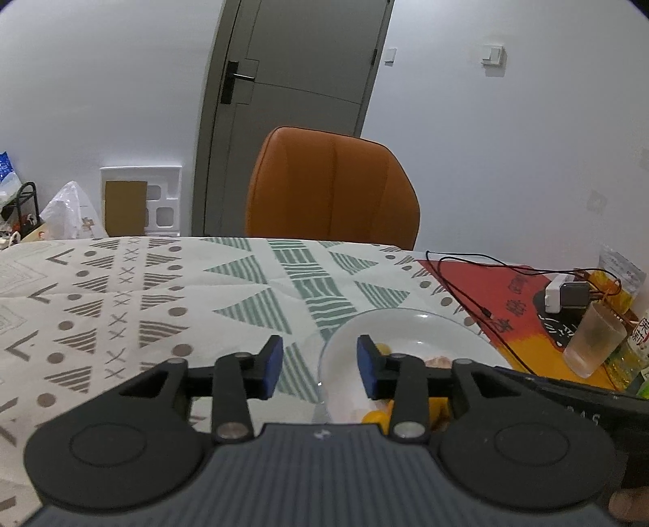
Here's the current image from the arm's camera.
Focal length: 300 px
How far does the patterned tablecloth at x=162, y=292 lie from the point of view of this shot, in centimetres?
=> Somewhere near 29.2 centimetres.
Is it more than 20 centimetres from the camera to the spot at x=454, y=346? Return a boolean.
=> True
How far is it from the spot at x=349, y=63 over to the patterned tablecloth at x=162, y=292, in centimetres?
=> 160.2 centimetres or so.
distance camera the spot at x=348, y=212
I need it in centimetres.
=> I'd say 76.9 centimetres.
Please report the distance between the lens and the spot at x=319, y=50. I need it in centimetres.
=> The spot at x=319, y=50 sits about 127.2 centimetres away.
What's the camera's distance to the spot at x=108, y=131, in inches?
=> Roughly 44.1 inches from the viewpoint.
